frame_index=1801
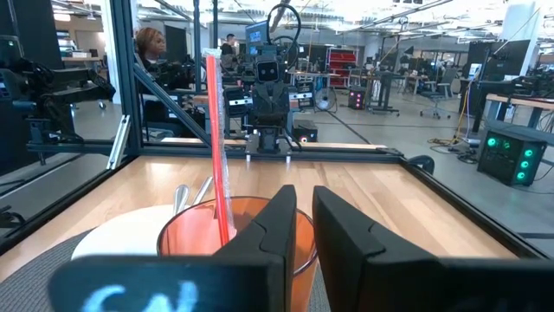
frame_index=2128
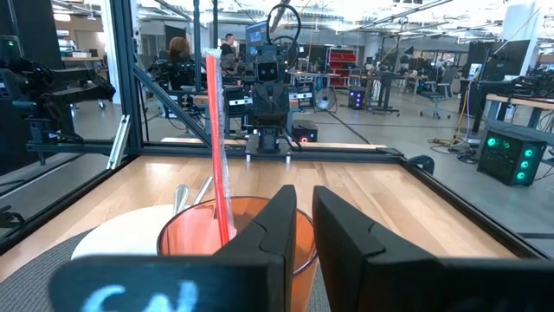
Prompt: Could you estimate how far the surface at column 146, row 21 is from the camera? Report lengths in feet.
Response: 13.1 ft

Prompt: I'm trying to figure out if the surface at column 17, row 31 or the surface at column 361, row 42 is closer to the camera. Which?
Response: the surface at column 17, row 31

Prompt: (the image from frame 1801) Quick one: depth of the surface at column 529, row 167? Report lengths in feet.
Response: 9.2 ft

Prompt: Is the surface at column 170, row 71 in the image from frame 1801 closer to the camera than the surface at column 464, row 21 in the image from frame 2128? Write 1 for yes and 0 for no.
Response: 1

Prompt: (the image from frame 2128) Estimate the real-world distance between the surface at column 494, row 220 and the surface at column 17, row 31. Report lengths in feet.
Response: 10.7 ft

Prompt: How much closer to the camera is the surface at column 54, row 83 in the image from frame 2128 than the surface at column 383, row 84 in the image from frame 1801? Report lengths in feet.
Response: 13.0 ft

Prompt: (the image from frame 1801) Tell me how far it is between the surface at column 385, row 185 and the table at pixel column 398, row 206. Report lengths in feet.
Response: 0.3 ft

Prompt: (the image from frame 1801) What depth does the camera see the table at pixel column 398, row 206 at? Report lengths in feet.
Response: 1.8 ft

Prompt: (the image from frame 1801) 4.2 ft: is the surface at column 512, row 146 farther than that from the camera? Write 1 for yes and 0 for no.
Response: 1

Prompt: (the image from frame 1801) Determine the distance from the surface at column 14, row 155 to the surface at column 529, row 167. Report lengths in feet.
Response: 15.8 ft

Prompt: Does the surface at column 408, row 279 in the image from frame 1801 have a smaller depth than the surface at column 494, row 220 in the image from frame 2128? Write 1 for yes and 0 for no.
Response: 1

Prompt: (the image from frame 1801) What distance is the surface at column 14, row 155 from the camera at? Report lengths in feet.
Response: 7.8 ft

